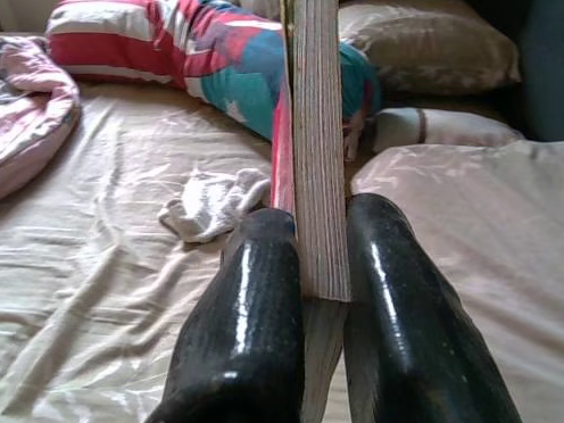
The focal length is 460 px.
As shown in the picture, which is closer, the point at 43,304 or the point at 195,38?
the point at 43,304

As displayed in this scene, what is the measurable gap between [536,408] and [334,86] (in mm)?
340

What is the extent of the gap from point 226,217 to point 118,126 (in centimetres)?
37.7

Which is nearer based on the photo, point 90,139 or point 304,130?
point 304,130

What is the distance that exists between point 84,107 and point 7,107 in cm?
15.2

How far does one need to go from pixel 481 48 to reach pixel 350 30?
256 millimetres

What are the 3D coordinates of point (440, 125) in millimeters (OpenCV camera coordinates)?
(279, -151, 794)

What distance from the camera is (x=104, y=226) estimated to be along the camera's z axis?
0.68 m

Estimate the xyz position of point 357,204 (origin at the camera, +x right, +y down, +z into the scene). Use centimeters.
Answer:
(1.5, -0.1, 9.1)

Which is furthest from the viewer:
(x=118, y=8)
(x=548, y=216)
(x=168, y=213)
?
(x=118, y=8)

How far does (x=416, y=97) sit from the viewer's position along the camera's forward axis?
3.040 ft

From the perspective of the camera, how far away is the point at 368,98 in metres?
0.75

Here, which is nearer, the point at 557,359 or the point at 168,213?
the point at 557,359

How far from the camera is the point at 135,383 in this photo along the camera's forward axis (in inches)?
19.00

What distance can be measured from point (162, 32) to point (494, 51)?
26.27 inches

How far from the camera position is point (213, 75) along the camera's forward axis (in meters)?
0.85

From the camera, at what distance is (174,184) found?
762 millimetres

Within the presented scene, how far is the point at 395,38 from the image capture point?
0.86 metres

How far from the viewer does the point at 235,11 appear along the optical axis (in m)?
0.87

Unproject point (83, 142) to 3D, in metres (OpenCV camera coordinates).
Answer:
(-0.376, -0.130, 0.860)

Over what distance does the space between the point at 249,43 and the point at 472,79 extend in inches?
17.60

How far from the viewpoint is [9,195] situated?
2.431 feet

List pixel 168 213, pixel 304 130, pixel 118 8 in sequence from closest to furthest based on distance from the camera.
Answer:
pixel 304 130
pixel 168 213
pixel 118 8
